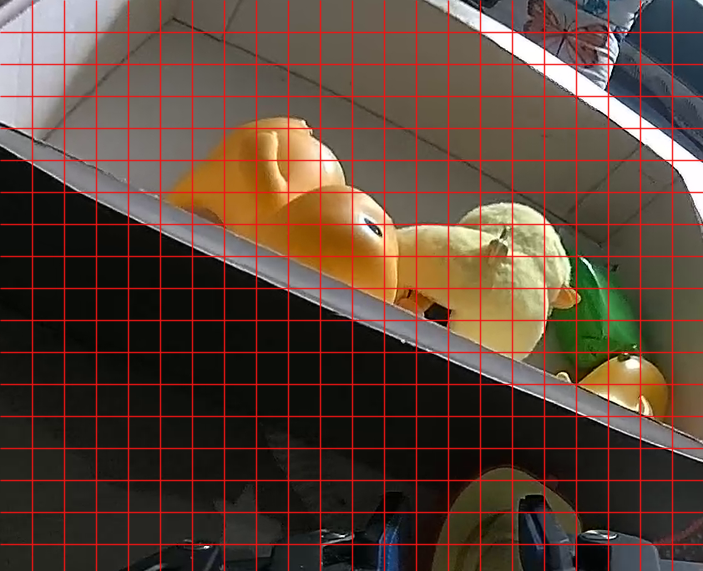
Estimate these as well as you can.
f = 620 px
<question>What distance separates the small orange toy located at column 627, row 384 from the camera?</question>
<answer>20.9 cm</answer>
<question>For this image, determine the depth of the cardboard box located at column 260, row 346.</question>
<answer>15.0 cm</answer>
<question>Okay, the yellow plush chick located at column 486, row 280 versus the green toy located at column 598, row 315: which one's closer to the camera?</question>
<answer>The yellow plush chick</answer>
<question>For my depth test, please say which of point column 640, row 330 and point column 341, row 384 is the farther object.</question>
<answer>Point column 640, row 330</answer>
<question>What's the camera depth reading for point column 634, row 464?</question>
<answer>15.5 cm</answer>
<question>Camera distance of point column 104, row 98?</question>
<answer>23.8 cm</answer>
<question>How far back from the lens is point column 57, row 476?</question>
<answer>14.8 cm</answer>
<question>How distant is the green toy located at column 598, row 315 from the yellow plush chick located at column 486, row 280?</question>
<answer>8.2 cm</answer>
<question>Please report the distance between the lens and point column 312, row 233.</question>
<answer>15.5 cm</answer>
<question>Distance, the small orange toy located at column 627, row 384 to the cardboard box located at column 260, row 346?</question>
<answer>13.8 cm</answer>
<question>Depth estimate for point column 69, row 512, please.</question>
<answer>14.3 cm</answer>
